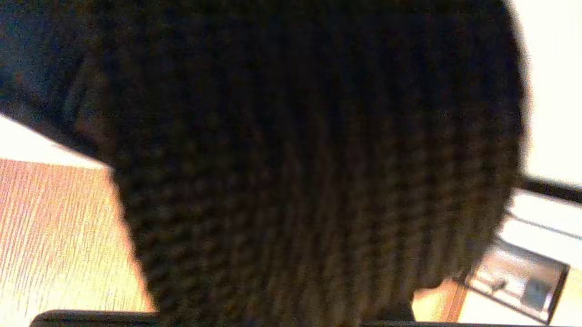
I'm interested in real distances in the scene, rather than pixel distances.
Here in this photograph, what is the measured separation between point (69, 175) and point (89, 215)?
0.042m

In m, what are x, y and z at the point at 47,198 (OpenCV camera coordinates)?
(-0.209, 0.027, 0.247)

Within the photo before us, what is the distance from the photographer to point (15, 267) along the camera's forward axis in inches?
9.51

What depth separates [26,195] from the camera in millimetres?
237

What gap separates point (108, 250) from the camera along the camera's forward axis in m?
0.293

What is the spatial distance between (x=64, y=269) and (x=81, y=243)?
0.026 m

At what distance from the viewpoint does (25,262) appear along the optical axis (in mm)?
245

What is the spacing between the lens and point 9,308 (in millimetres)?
245

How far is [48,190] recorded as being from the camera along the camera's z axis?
0.811 ft

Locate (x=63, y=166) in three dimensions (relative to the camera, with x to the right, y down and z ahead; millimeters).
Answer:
(-198, -1, 252)

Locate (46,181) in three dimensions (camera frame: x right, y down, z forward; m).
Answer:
(-0.207, 0.012, 0.244)

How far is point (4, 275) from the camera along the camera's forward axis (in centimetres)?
23.8

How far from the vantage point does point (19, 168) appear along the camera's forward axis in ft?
0.755

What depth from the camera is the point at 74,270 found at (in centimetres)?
27.4
